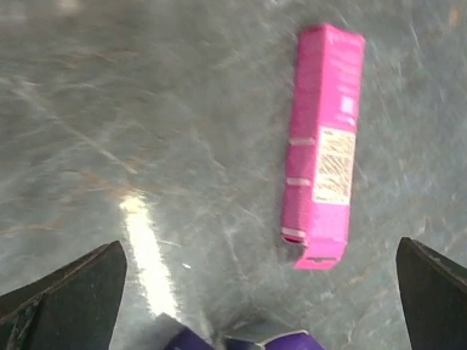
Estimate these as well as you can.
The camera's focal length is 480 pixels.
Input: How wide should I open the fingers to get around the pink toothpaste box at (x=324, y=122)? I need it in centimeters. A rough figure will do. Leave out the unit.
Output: 5
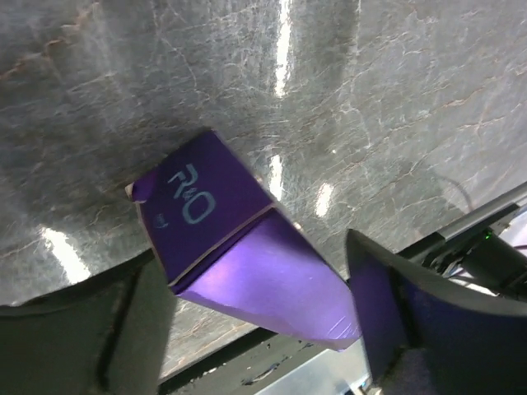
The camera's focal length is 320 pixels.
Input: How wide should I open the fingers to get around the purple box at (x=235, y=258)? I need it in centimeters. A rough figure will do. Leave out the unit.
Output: 4
